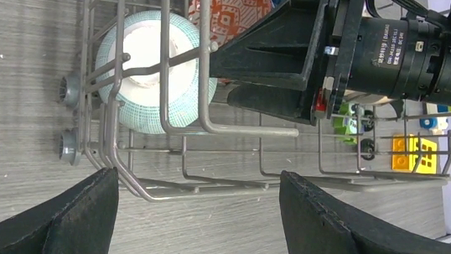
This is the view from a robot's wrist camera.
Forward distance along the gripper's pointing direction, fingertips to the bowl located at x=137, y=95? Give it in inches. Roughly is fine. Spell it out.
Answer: Five inches.
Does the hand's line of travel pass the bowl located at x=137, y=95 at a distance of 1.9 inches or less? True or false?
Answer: False.
